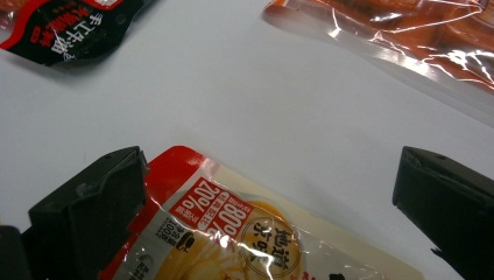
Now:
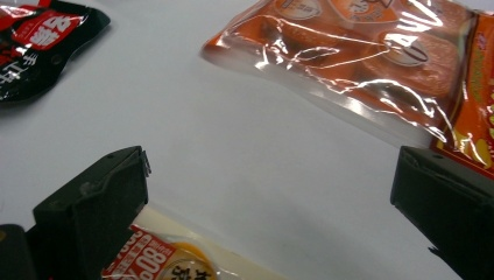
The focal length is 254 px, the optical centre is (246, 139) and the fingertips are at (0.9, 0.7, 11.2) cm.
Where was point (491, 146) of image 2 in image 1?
out of view
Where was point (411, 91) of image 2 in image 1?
out of view
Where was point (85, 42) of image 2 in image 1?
[146, 2]
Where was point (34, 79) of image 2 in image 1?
[101, 39]
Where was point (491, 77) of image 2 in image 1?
out of view
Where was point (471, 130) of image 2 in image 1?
out of view
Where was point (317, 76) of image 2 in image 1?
[390, 41]
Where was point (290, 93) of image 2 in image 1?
[360, 60]
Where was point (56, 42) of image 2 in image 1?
[119, 2]
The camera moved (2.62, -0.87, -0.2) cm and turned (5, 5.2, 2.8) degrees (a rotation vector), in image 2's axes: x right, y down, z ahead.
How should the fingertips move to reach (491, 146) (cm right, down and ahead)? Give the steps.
Same point in image 1: out of view, so can't triangulate
Depth by eye ~ 14.8 cm
Right of the camera = (x - centre x) * depth / focal length = (491 - 246) * 14.8 / 254 = 14.3 cm
Down from the camera = (y - centre y) * depth / focal length = (146 - 139) * 14.8 / 254 = 0.4 cm
From the fingertips = (right, down, depth) - fingertips = (14.3, 0.4, 14.8) - (0.9, 0.7, 11.2) = (13.4, -0.3, 3.6) cm
Is that point where the fingertips would close? no
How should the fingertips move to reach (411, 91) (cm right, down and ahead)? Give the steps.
Same point in image 1: out of view, so can't triangulate
Depth by eye ~ 16.5 cm
Right of the camera = (x - centre x) * depth / focal length = (411 - 246) * 16.5 / 254 = 10.7 cm
Down from the camera = (y - centre y) * depth / focal length = (91 - 139) * 16.5 / 254 = -3.1 cm
From the fingertips = (right, down, depth) - fingertips = (10.7, -3.1, 16.5) - (0.9, 0.7, 11.2) = (9.8, -3.8, 5.3) cm
Is that point where the fingertips would close? no
